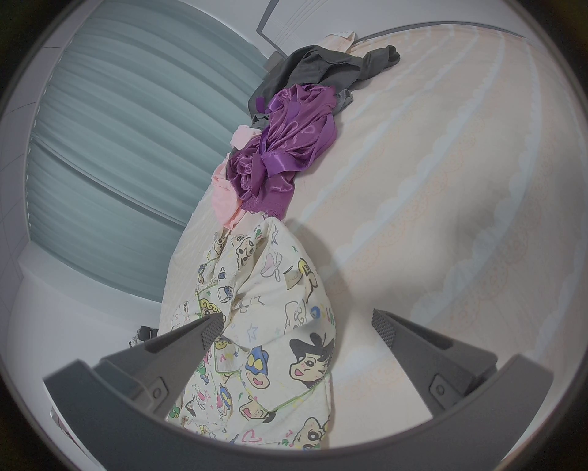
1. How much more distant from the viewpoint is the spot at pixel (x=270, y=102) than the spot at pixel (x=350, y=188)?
0.156 meters
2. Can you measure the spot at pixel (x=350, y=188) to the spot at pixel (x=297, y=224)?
0.078 meters
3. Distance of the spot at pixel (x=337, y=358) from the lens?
0.104 meters
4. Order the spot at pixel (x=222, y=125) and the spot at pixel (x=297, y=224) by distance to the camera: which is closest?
The spot at pixel (x=297, y=224)
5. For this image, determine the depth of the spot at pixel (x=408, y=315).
0.085 meters
